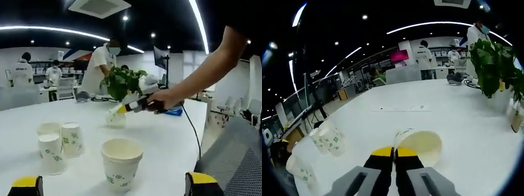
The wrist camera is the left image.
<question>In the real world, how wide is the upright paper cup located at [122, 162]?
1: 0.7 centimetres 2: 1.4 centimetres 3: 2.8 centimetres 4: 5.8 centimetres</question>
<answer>4: 5.8 centimetres</answer>
